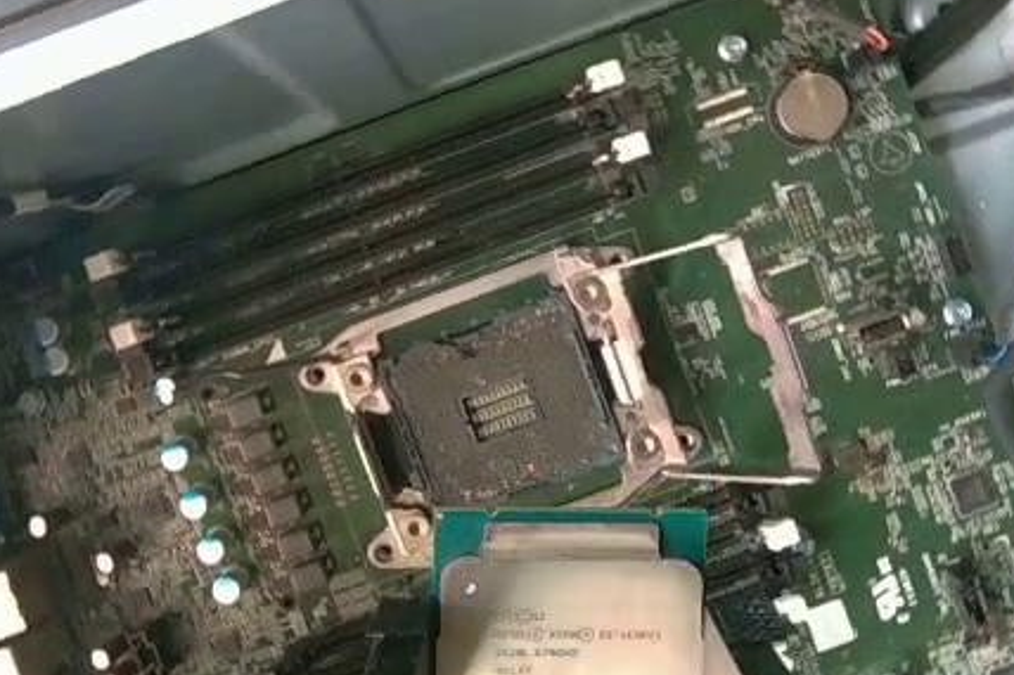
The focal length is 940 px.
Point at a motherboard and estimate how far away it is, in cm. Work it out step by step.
Position in the image: (650, 266)
Opposite edges: (70, 634), (992, 335)
Apparent span = √((992 - 70)² + (634 - 335)²) = 969 px
True span ≈ 28.8 cm
Distance = focal length · true span / apparent span = 940 · 28.8 / 969 = 27.9 cm
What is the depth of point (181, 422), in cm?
27.7
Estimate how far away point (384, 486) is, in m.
0.274
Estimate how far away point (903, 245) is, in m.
0.276
